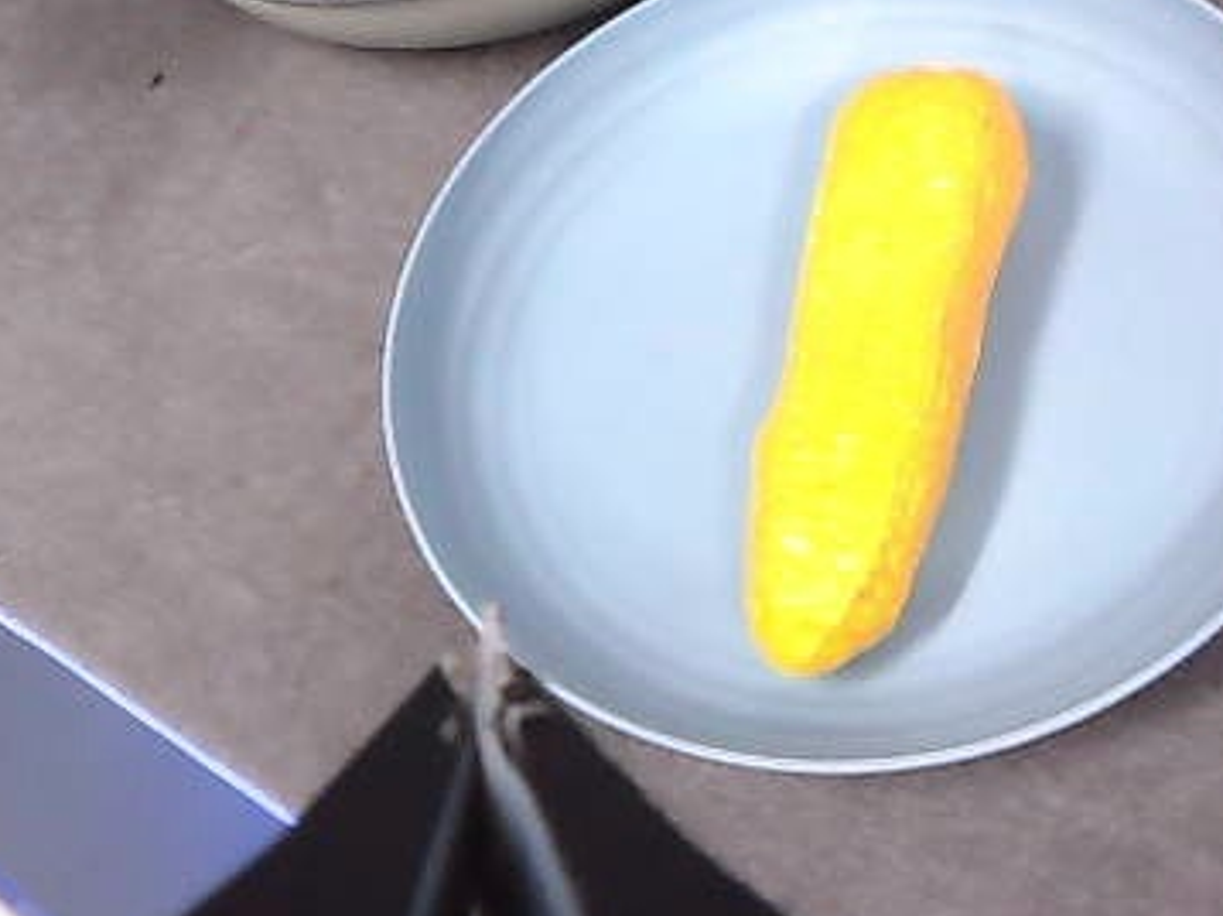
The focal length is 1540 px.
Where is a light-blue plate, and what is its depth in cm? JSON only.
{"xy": [585, 329], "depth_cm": 36.1}
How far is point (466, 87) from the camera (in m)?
0.42
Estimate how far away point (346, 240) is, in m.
0.41
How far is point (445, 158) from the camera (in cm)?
41.0
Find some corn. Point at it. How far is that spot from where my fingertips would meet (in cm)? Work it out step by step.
Where the fingertips would meet: at (480, 699), depth: about 13.4 cm
Corn: at (927, 165), depth: about 30.6 cm
Ahead = object depth - fingertip depth = 30.6 - 13.4 = 17.2 cm
Right of the fingertips: about 8.9 cm
Down from the fingertips: about -7.3 cm
Straight-line distance = sqrt(ahead^2 + right^2 + down^2) = sqrt(17.2^2 + 8.9^2 + (-7.3)^2) = 20.7 cm
